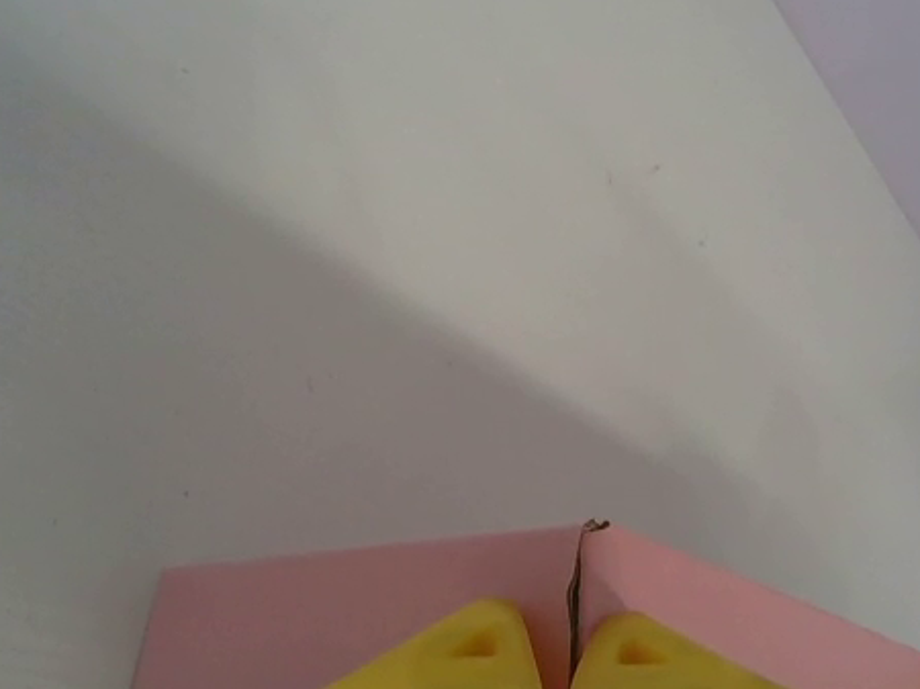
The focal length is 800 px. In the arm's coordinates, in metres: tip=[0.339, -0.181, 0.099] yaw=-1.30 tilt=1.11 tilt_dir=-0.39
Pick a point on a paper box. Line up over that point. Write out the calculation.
Paper box: pixel (272, 651)
Where the gripper would land: (195, 641)
Gap right in the picture ~ -0.007 m, ignoring height (the point only appears right of the landing spot because of the viewpoint)
Gap up in the picture ~ -0.001 m
Picture right, in the arm's axes = (cos(yaw), sin(yaw)) = (cos(-1.30), sin(-1.30)) = (0.267, -0.964)
Picture up, in the arm's axes = (-sin(yaw), cos(yaw)) = (0.964, 0.267)
Move = gap right * picture right + gap up * picture up = -0.007 * (0.267, -0.964) + (-0.001) * (0.964, 0.267) = (-0.003, 0.006) m
Goal = tip + move = (0.339, -0.181) + (-0.003, 0.006) = (0.336, -0.175) m
Length of the move = sqrt((-0.003)**2 + 0.006**2) = 0.007 m
Lined up before the move (within 0.02 m)? 0.007 < 0.02, so yes
